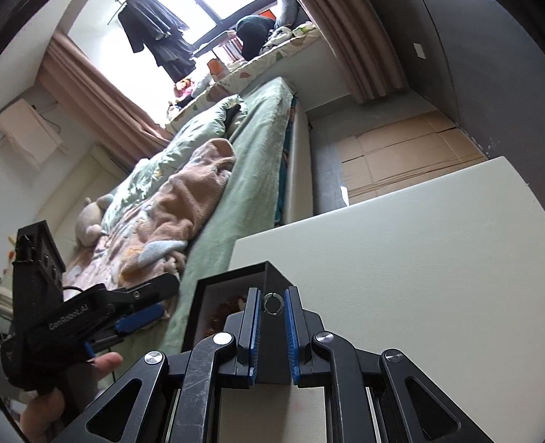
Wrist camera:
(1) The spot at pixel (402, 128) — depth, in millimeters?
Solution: 1015
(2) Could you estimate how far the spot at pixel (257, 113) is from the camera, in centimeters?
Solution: 88.4
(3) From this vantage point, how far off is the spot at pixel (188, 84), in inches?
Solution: 82.8
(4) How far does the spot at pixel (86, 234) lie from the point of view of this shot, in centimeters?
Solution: 112.8
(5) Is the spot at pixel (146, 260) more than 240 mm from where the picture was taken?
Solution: Yes
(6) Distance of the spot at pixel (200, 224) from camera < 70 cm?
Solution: Yes
